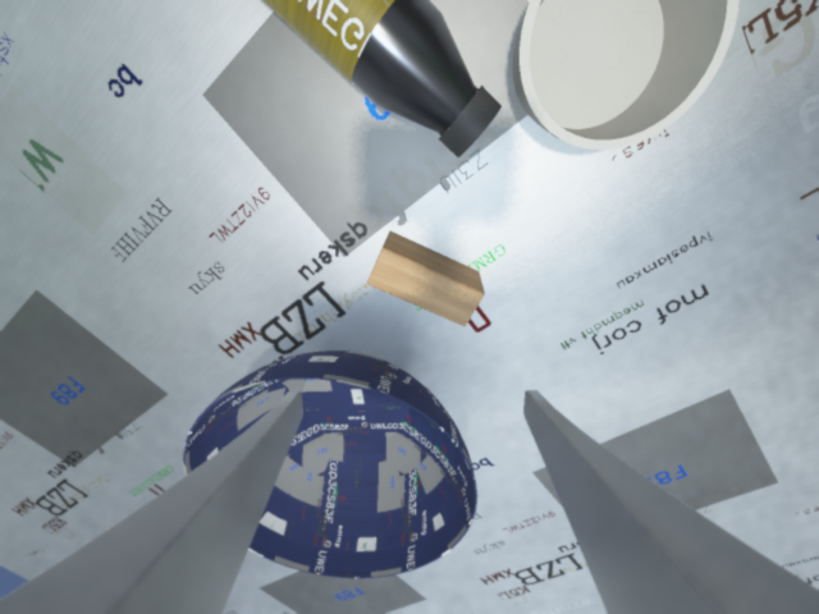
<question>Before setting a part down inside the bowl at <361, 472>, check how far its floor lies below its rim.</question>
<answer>8 centimetres</answer>
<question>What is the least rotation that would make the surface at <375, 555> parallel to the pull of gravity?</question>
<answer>12°</answer>
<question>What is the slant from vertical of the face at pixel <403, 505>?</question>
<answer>29°</answer>
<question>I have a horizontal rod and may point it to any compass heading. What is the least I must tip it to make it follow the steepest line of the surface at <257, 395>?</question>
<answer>55°</answer>
